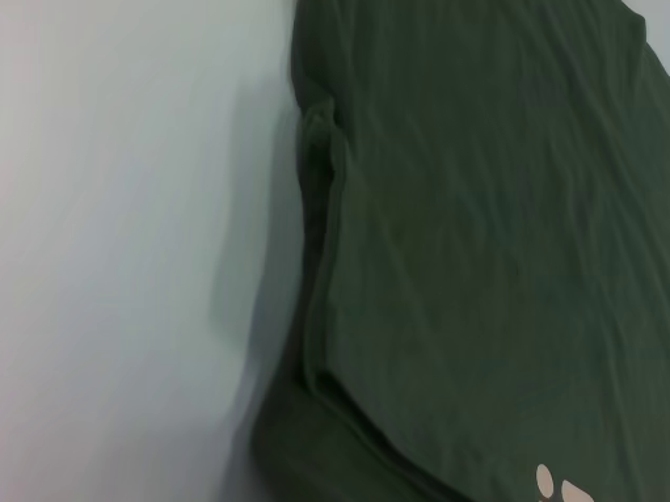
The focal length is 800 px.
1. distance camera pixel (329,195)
25.6 cm
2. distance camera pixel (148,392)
19.6 cm
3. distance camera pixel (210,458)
20.4 cm
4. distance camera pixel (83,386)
18.3 cm
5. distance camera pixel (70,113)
20.5 cm
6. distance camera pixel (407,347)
26.2 cm
